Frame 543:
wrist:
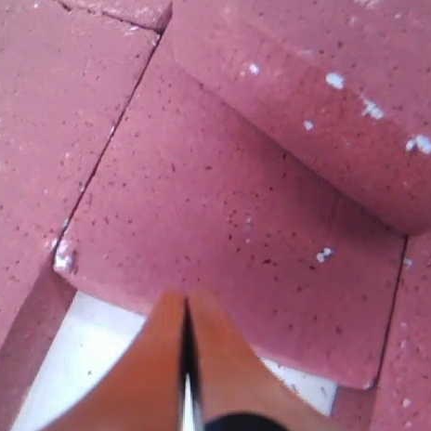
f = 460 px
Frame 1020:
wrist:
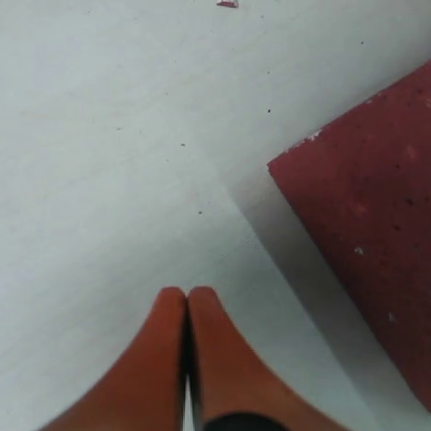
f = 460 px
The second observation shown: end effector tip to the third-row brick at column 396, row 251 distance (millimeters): 67
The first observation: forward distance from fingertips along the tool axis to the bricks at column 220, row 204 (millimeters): 62
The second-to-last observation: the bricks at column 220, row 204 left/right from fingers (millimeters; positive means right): 13
